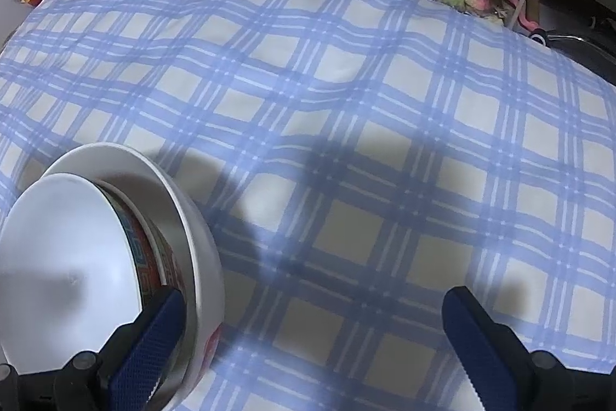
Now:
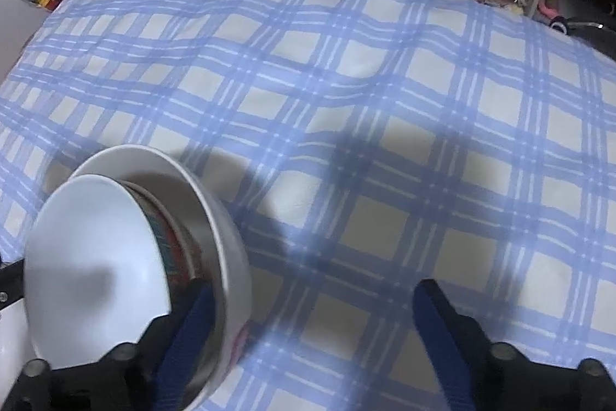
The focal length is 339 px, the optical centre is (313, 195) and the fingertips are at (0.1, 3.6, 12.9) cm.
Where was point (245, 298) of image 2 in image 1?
[218, 301]
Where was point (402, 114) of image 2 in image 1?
[379, 119]
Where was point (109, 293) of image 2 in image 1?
[80, 296]
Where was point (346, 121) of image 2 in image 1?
[322, 125]
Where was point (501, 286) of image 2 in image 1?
[477, 291]
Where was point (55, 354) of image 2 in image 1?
[24, 358]
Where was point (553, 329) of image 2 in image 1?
[529, 334]
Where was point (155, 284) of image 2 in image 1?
[127, 287]
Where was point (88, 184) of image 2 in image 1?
[60, 183]
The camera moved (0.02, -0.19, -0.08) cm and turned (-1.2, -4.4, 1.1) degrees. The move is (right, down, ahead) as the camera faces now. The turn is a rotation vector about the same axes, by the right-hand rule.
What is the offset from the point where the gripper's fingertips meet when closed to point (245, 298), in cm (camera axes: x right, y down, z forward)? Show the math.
In image 1: (218, 301)
Lens distortion: small
Corrected for the turn = (218, 301) rotated by (1.2, 4.4, -1.1) degrees = (248, 293)
Parallax in y = 293 - 298 = -5 px, too small to triangulate
Depth ~ 14.2 cm
Right of the camera ~ -3.0 cm
Down from the camera ~ 4.5 cm
From the fingertips = (right, down, depth) - fingertips = (-3.0, 4.5, 14.2) - (0.1, 3.6, 12.9) = (-3.1, 0.9, 1.3) cm
Between the fingers? maybe
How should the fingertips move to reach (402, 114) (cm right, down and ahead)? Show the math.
In image 1: (379, 119)
Lens distortion: small
Corrected for the turn = (379, 119) rotated by (1.2, 4.4, -1.1) degrees = (405, 109)
Parallax in y = 109 - 114 = -5 px, too small to triangulate
Depth ~ 19.0 cm
Right of the camera ~ 5.2 cm
Down from the camera ~ -4.8 cm
From the fingertips = (right, down, depth) - fingertips = (5.2, -4.8, 19.0) - (0.1, 3.6, 12.9) = (5.1, -8.4, 6.1) cm
Between the fingers? no
